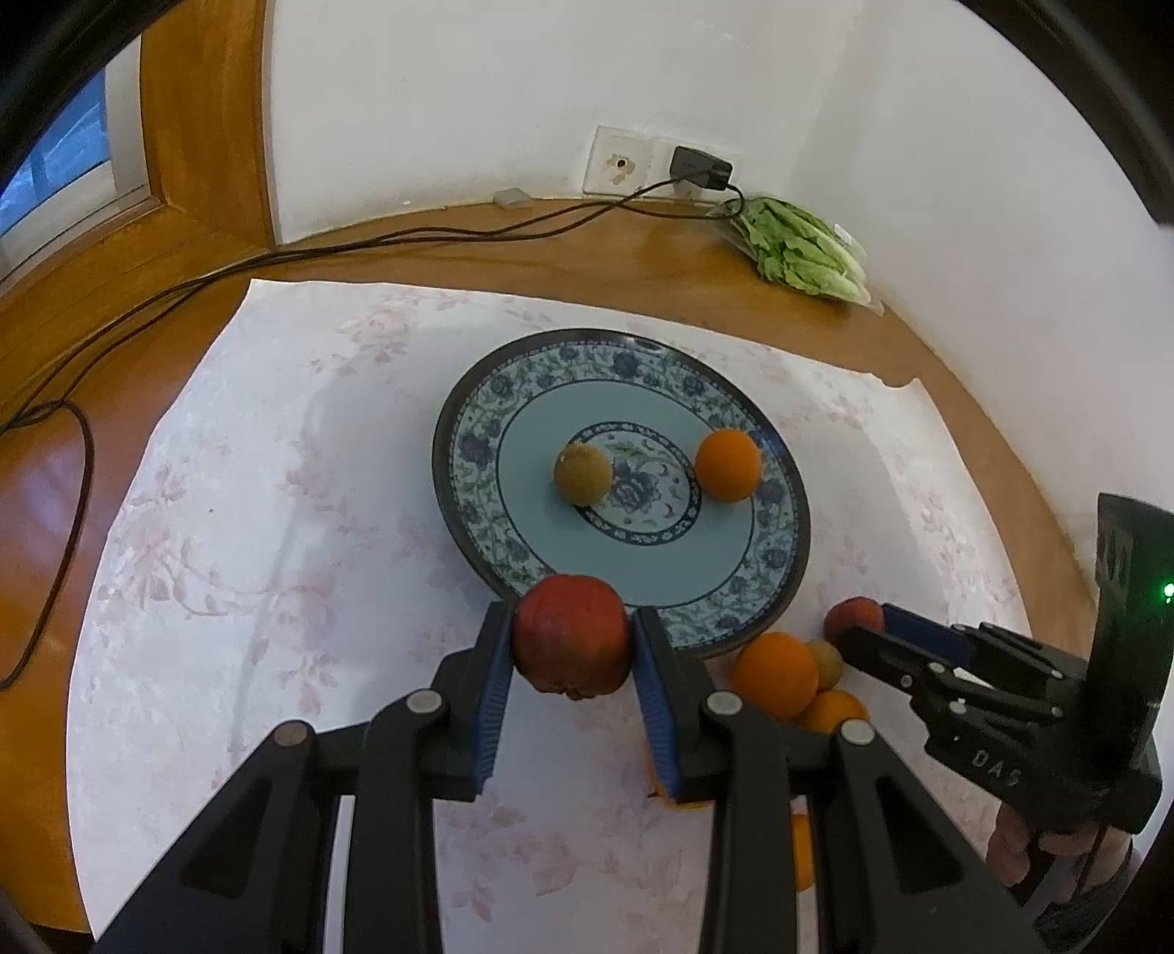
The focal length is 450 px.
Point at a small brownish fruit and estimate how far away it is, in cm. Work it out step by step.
Pixel: (582, 474)
Edges: (562, 499), (601, 450)
Size in pixels = √((601 − 562)² + (499 − 450)²) = 63 px
Physical size ≈ 2.5 cm
Distance = focal length × physical size / size in pixels = 450 × 2.5 / 63 = 17.9 cm
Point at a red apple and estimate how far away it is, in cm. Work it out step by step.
Pixel: (573, 635)
Edges: (512, 637), (632, 637)
Size in pixels = 632 − 512 = 120 px
Physical size ≈ 3.0 cm
Distance = focal length × physical size / size in pixels = 450 × 3.0 / 120 = 11.2 cm
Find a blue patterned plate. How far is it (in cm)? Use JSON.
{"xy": [470, 419], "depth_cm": 19.2}
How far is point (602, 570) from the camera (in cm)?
17.6
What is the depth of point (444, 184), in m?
0.341
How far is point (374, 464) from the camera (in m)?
0.184
